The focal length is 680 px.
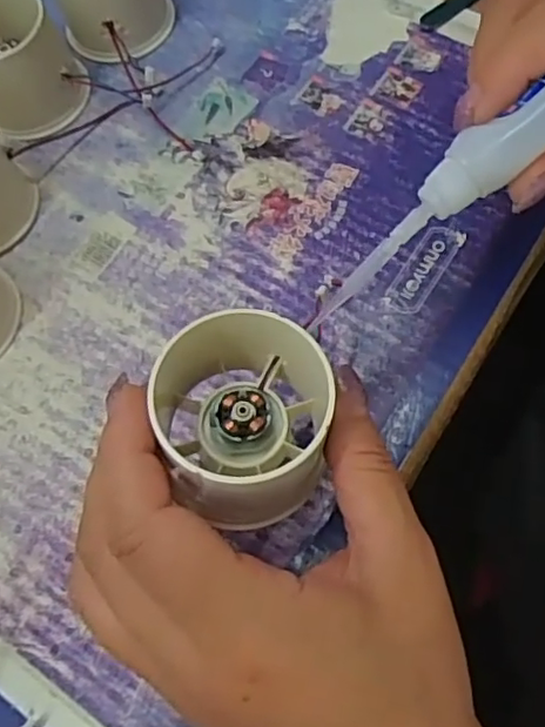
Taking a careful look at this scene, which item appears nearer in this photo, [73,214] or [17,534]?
[17,534]

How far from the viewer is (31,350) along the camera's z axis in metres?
0.304

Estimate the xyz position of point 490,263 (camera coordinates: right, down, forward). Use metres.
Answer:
(0.095, -0.044, 0.284)

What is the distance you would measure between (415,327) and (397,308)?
11mm

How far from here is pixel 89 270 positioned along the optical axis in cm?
31.4

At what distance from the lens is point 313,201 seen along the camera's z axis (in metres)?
0.308

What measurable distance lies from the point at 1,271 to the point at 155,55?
136mm

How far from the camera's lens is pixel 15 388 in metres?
0.299

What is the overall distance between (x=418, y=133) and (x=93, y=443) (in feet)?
0.661

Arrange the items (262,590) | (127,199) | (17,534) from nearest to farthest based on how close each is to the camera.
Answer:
(262,590) < (17,534) < (127,199)

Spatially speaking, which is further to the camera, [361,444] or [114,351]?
[114,351]

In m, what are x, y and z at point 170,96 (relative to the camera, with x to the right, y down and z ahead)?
(-0.051, -0.135, 0.341)

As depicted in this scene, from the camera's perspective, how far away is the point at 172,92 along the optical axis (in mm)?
341

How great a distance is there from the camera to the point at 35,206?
0.329 metres

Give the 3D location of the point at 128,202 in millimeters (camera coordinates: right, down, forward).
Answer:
(-66, -76, 322)

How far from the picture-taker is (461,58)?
12.69 inches

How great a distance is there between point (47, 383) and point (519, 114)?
0.699 ft

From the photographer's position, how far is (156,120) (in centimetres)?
33.5

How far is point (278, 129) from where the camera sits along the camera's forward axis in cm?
32.5

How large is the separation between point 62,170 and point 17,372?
0.331 ft

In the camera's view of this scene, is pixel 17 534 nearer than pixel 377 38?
Yes

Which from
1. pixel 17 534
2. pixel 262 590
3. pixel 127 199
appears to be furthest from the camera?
pixel 127 199

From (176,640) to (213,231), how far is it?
18.2 cm
